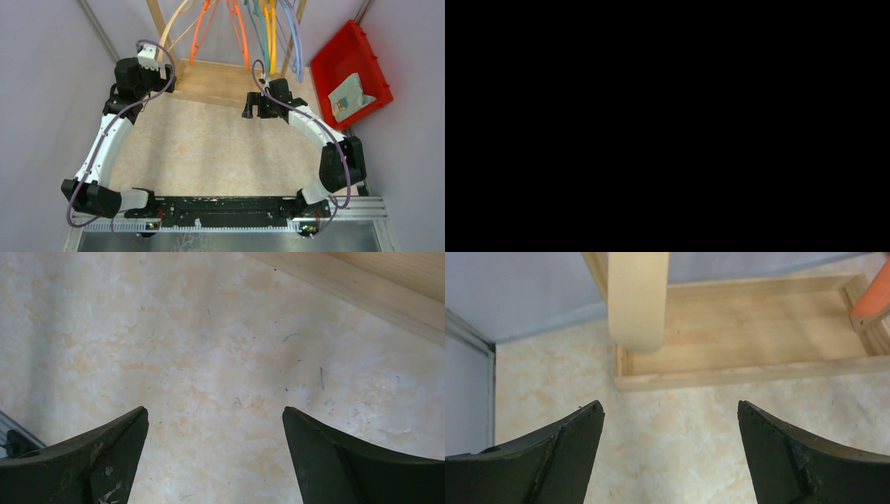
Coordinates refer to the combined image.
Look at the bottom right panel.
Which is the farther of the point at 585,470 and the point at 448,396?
the point at 448,396

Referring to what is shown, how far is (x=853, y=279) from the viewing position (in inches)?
20.78

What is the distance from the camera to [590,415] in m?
0.12

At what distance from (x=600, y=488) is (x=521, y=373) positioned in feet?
1.02

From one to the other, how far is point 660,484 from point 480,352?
1.713ft

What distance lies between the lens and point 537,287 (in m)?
0.48

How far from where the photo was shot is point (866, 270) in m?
0.59

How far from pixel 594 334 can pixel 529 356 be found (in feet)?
0.51

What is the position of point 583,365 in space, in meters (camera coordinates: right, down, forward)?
(-0.188, -0.028, 0.519)

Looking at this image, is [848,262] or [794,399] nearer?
[794,399]

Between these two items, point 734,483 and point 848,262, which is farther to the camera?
point 848,262

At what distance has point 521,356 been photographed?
535 millimetres

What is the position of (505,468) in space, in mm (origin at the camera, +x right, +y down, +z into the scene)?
(-43, 24, 61)

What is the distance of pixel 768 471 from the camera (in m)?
0.10

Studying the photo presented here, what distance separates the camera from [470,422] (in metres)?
0.48

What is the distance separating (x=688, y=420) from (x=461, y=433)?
0.45 metres

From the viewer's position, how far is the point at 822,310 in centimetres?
54.3
